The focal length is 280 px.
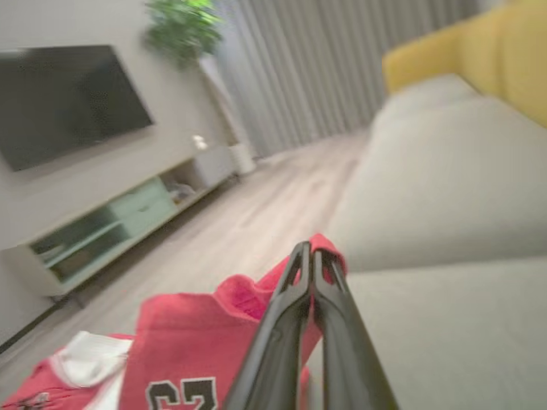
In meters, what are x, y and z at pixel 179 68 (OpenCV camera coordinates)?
(-1.032, -1.522, 3.396)

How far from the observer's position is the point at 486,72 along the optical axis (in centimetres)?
134.2

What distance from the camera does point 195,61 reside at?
10.868 feet

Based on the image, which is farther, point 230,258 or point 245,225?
point 245,225

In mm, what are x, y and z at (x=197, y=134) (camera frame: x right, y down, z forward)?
(-854, -793, 3409)

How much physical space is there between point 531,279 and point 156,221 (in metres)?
2.41

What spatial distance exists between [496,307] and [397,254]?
247 millimetres

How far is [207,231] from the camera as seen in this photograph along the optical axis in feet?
7.22

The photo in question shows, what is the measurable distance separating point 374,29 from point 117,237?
10.600ft

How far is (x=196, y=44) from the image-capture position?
3181 millimetres

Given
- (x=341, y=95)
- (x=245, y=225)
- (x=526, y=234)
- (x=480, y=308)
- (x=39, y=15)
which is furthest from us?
(x=341, y=95)

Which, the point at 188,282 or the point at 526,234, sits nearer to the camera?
the point at 526,234

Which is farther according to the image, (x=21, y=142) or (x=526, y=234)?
(x=21, y=142)

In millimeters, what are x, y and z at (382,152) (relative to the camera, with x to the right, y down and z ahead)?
(380, -184, 960)

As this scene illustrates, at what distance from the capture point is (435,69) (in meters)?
2.29

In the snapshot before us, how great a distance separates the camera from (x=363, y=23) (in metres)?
3.08

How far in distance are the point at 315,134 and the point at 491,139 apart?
3.24 meters

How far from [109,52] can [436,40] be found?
108.25 inches

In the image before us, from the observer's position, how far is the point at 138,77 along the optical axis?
9.607 feet

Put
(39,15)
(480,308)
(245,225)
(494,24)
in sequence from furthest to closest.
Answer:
1. (39,15)
2. (245,225)
3. (494,24)
4. (480,308)

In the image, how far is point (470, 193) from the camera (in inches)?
19.99

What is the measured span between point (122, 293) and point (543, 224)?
202.3cm

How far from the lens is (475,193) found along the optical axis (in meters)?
0.50
